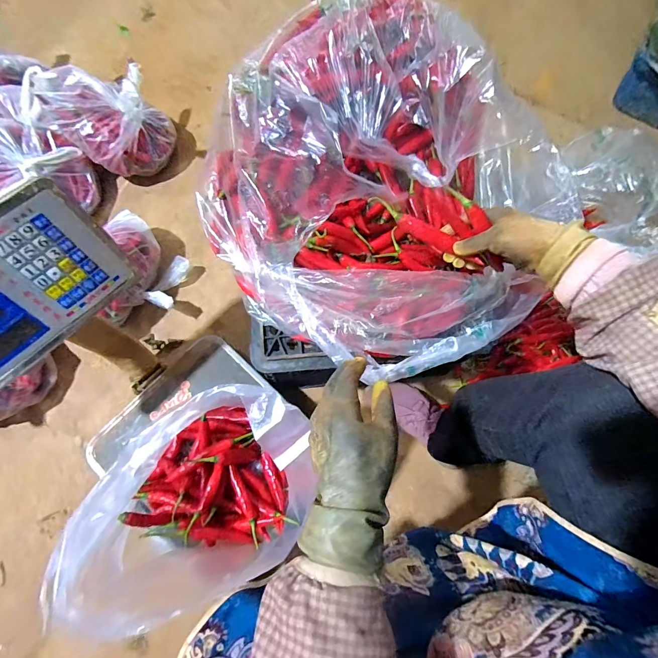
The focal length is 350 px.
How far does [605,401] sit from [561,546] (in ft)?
0.51

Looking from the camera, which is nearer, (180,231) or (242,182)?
(242,182)

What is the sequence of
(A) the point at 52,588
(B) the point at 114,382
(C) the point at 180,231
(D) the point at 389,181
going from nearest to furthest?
1. (A) the point at 52,588
2. (D) the point at 389,181
3. (B) the point at 114,382
4. (C) the point at 180,231

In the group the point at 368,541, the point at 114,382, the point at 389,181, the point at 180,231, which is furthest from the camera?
the point at 180,231

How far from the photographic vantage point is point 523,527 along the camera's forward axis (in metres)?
0.40

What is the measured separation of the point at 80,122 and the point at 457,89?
730 millimetres

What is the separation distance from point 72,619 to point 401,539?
0.33 metres

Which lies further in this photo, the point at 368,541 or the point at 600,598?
the point at 600,598

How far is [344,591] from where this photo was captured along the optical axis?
0.744 feet

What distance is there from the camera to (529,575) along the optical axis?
33.9 cm

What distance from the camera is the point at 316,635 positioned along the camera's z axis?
0.21 metres

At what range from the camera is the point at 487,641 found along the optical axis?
282 mm

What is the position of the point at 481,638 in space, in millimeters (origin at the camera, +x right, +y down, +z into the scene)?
(124, 251, 286)

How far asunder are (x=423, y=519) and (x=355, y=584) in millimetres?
500

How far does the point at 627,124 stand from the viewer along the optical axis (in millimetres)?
996

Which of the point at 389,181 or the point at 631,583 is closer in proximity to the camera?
the point at 631,583

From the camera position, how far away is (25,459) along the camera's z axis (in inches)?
25.62

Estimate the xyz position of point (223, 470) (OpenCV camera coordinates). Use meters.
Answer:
(-0.158, 0.211, 0.525)

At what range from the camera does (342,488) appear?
10.25 inches

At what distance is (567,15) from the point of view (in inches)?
42.65

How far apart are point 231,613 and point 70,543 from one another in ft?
0.63

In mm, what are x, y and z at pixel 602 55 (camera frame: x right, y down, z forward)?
(826, -826, 1062)

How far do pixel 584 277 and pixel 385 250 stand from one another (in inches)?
10.67
